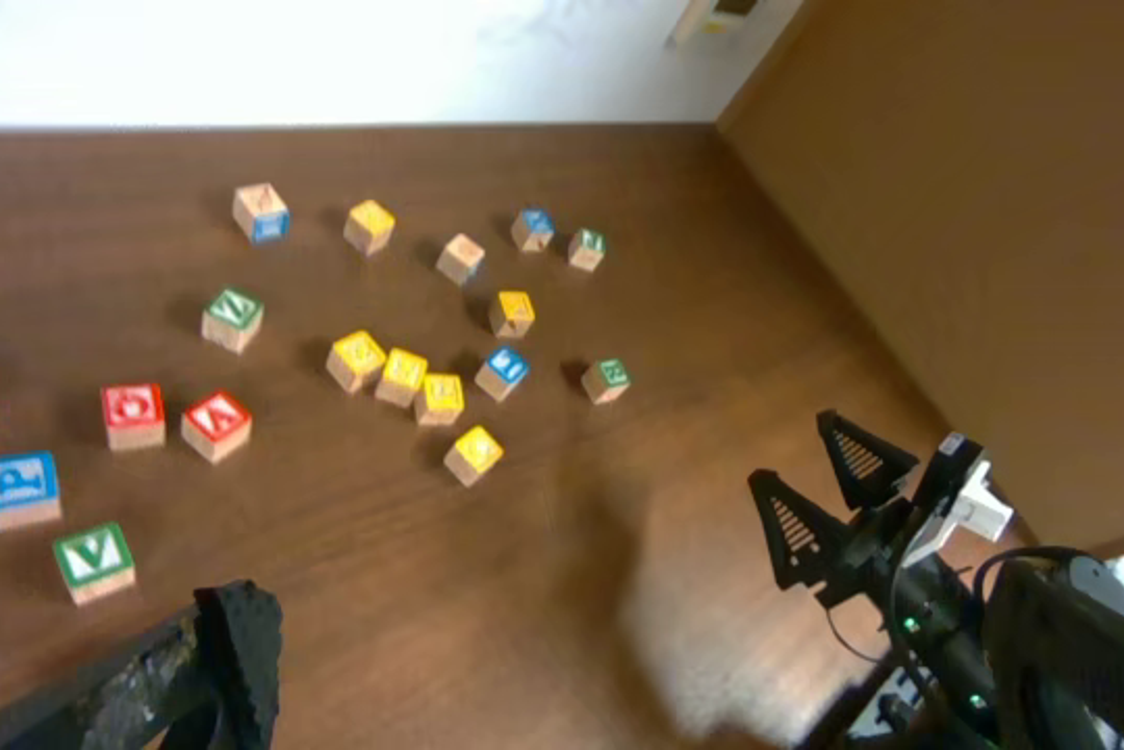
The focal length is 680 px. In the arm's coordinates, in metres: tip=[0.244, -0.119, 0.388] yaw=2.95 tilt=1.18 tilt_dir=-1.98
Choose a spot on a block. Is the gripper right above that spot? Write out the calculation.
Block: pixel (19, 482)
Spot straight below the gripper: below the picture
Offset right in the picture ≈ -0.184 m
Offset up in the picture ≈ 0.154 m
Picture right, in the arm's axes = (cos(yaw), sin(yaw)) = (cos(2.95), sin(2.95)) = (-0.982, 0.190)
Picture up, in the arm's axes = (-sin(yaw), cos(yaw)) = (-0.190, -0.982)
Move = offset right * picture right + offset up * picture up = -0.184 * (-0.982, 0.190) + 0.154 * (-0.190, -0.982) = (0.151, -0.186) m
New position = tip + move = (0.244, -0.119) + (0.151, -0.186) = (0.395, -0.305) m
Distance to move = sqrt(0.151^2 + (-0.186)^2) = 0.240 m
Lined up (within 0.02 m)? 0.240 >= 0.02, so no
